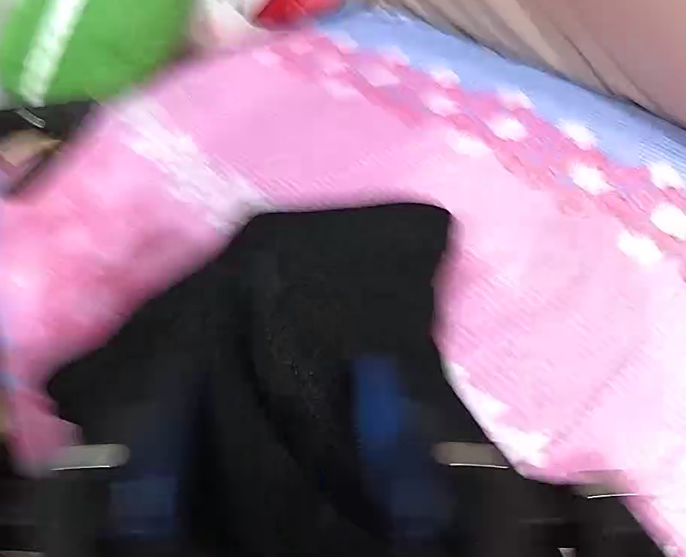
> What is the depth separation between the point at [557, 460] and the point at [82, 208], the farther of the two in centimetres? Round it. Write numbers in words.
nineteen centimetres
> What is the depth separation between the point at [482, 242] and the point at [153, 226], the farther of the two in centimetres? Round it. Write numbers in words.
five centimetres
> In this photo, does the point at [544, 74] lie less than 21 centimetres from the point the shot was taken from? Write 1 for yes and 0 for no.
0
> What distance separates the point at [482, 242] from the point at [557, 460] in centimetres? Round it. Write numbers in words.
sixteen centimetres
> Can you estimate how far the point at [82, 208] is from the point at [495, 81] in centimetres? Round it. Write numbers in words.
forty-five centimetres
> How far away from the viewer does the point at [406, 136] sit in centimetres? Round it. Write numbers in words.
forty centimetres
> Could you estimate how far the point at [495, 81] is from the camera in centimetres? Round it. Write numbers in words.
forty-six centimetres
